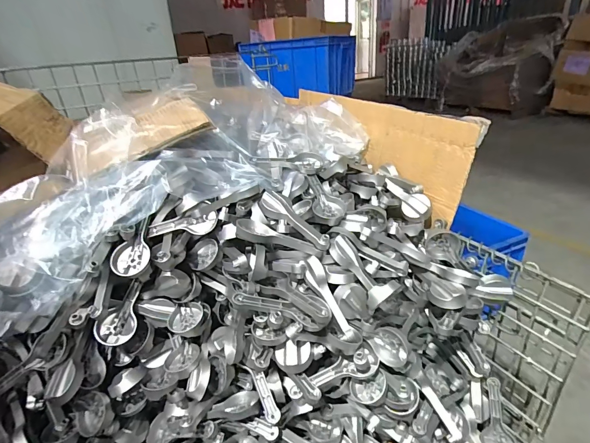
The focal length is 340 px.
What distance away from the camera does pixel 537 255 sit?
1390mm

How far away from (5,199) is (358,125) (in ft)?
2.19

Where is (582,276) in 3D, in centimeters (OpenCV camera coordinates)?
(103.4, 19.6, 123.9)

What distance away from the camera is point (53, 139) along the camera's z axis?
611 mm

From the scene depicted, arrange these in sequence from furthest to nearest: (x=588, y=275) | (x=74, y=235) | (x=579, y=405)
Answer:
(x=588, y=275) → (x=579, y=405) → (x=74, y=235)

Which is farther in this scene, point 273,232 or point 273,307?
point 273,232

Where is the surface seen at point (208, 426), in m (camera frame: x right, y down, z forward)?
(-0.128, 0.305, 0.512)

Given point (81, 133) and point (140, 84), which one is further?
point (140, 84)

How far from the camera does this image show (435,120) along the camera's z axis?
0.66 metres

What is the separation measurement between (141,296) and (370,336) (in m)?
0.38

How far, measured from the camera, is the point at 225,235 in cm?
56.5

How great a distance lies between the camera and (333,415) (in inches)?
22.12

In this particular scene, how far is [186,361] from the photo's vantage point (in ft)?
1.83

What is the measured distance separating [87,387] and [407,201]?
2.026 feet

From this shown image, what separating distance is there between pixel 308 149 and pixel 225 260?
335 mm

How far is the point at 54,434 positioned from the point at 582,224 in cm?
179.6

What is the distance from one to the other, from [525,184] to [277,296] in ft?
6.87

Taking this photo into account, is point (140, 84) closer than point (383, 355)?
No

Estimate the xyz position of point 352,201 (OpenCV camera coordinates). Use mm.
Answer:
(107, -38, 638)

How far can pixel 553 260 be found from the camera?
4.413ft

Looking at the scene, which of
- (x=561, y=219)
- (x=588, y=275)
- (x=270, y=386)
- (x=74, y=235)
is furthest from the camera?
(x=561, y=219)

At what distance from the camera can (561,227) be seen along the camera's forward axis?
1457mm

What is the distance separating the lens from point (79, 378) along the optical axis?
49.6cm
